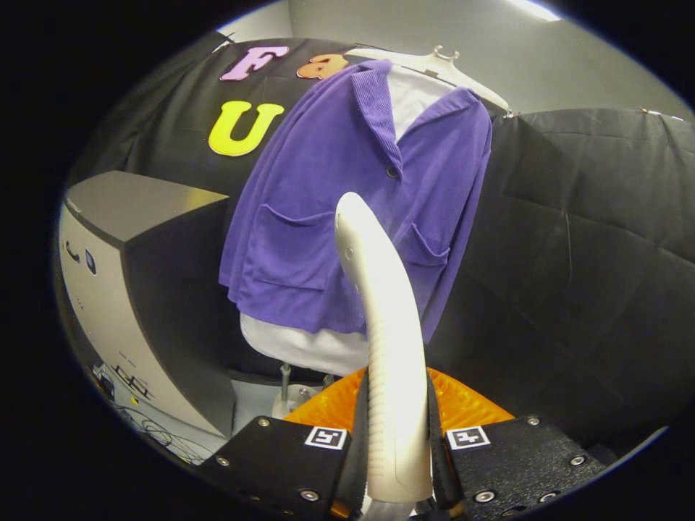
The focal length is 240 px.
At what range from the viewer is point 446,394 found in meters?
0.094

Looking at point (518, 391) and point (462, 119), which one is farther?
point (518, 391)

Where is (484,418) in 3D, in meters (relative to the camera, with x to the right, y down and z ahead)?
(0.053, 0.077, 0.065)

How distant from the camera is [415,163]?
8.55 inches

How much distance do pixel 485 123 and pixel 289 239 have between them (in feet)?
0.874

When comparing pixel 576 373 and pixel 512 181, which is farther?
pixel 512 181

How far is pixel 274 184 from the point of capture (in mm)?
222

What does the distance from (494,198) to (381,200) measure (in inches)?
24.87

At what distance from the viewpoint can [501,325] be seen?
1.780 feet

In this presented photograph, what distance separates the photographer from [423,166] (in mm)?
218

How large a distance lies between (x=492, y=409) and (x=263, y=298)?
254 millimetres

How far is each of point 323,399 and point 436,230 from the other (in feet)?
0.697

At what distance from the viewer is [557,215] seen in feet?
1.447

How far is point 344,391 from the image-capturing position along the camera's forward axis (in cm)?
10.6

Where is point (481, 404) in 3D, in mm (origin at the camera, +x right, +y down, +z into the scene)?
(57, 77, 76)

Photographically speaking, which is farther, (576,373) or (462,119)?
(576,373)

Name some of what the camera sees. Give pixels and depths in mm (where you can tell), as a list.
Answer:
- white garment steamer [381,318]: 122 mm
- metal stand post [284,386]
- grey cabinet-like machine [138,290]
- purple cardigan [300,249]: 248 mm
- white hanger [435,62]

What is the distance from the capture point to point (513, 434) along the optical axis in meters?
0.043
